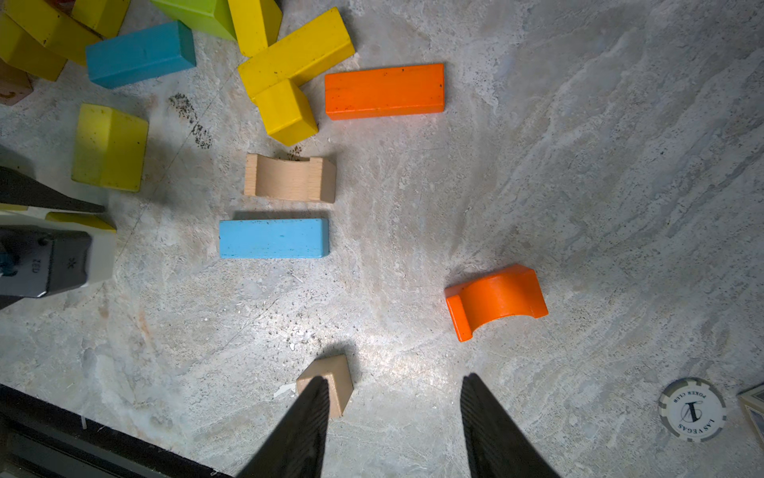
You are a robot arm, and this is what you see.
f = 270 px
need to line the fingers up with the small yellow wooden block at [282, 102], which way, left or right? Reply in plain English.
Relative to the end effector, the small yellow wooden block at [282, 102] falls on the left.

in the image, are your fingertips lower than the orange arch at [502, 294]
Yes.

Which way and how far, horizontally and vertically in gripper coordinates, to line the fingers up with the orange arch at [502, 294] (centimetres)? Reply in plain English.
The in-plane displacement from the gripper axis to the orange arch at [502, 294] amounts to 8.3 cm to the right and 3.2 cm down.

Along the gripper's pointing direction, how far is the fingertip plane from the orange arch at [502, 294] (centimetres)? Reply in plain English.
Measured along the approach axis, the fingertips are short of the orange arch at [502, 294] by 9.3 cm.

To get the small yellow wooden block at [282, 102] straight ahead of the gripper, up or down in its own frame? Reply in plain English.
In the end effector's frame, the vertical direction toward the small yellow wooden block at [282, 102] is up.

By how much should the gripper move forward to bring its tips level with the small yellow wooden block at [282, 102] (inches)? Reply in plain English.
The small yellow wooden block at [282, 102] lies ahead of the gripper tips, along the gripper axis, by 5.9 in.

